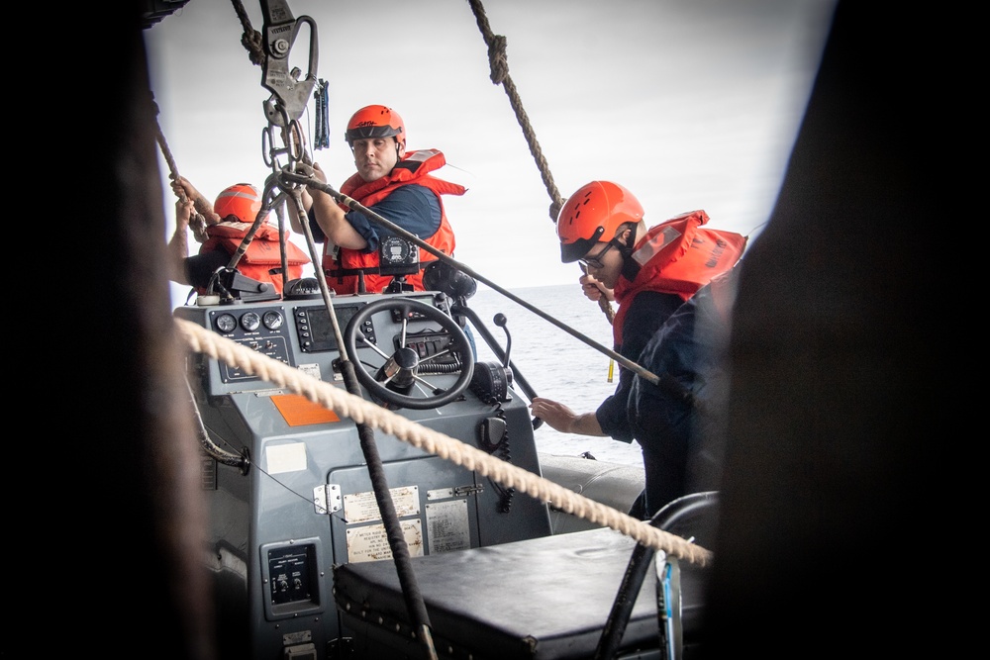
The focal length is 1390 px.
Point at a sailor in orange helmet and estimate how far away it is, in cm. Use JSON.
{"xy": [640, 300], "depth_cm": 397.3}
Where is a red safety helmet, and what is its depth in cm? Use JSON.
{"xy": [594, 217], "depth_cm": 412.2}
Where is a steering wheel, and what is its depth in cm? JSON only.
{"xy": [408, 359], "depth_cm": 397.3}
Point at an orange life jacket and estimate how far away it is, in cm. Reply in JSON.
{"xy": [375, 194], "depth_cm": 481.6}
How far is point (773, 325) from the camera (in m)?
2.070
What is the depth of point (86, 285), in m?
1.912
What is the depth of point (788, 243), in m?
2.047
